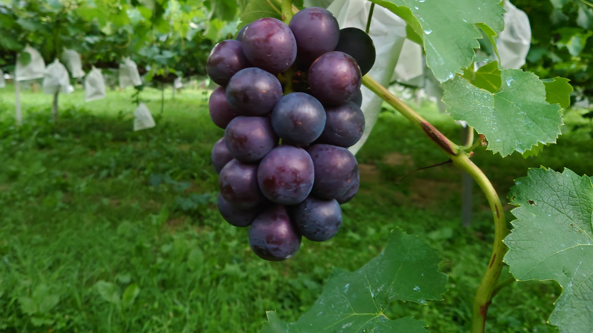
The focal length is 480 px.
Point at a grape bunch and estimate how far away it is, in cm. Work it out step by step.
Location: (288, 126)
Edge pixels: (274, 260), (299, 11)
Size in pixels = √((299 - 274)² + (260 - 11)²) = 250 px
Physical size ≈ 12.8 cm
Distance = focal length · physical size / size in pixels = 480 · 12.8 / 250 = 24.6 cm
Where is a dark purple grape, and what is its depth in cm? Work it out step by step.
Location: (286, 175)
Edge pixels: (278, 203), (293, 146)
Size in pixels = √((293 - 278)² + (203 - 146)²) = 59 px
Physical size ≈ 2.9 cm
Distance = focal length · physical size / size in pixels = 480 · 2.9 / 59 = 23.6 cm
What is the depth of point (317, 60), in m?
0.25
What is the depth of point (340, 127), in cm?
25.4
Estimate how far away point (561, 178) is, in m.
0.24
